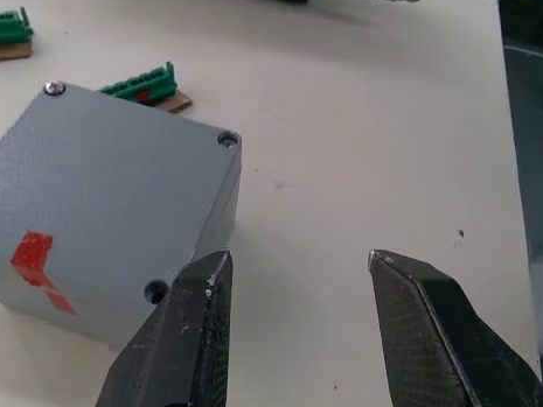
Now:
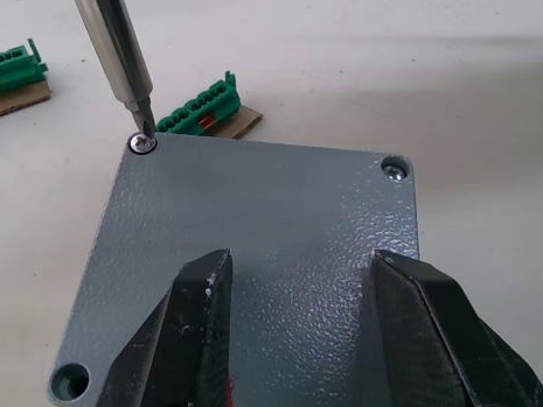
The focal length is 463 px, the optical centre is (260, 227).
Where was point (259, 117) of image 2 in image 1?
[189, 102]
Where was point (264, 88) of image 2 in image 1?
[203, 82]
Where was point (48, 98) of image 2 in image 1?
[28, 56]
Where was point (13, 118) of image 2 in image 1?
out of view
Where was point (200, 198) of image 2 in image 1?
[80, 130]
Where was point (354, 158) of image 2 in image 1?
[202, 126]
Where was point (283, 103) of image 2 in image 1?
[214, 96]
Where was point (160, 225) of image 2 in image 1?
[46, 142]
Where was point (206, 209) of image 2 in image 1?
[81, 137]
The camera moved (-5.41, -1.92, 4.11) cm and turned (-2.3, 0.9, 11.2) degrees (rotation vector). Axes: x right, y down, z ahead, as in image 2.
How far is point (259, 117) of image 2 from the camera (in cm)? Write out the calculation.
Same point in image 1: (189, 102)
Lens distortion: small
With the camera's turn undone = (189, 102) rotated by (2.3, -0.9, -11.2) degrees = (156, 99)
Shift in x = 156 − 259 = -103 px
Pixels from centre = 156 − 260 = -104 px
Depth = (focal length × move right − pixels from centre × move ahead) ÷ shift = (463 × (-5.41) − (-104) × 4.11) ÷ (-103) = (-2504.83 − (-427.44)) ÷ (-103) = -2077.39 ÷ (-103) = 20.2 cm
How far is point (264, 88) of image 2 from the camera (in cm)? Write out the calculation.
Same point in image 1: (203, 82)
Lens distortion: small
With the camera's turn undone = (203, 82) rotated by (2.3, -0.9, -11.2) degrees = (165, 76)
Shift in x = 165 − 264 = -99 px
Pixels from centre = 165 − 260 = -95 px
Depth = (focal length × move right − pixels from centre × move ahead) ÷ shift = (463 × (-5.41) − (-95) × 4.11) ÷ (-99) = (-2504.83 − (-390.45)) ÷ (-99) = -2114.38 ÷ (-99) = 21.4 cm
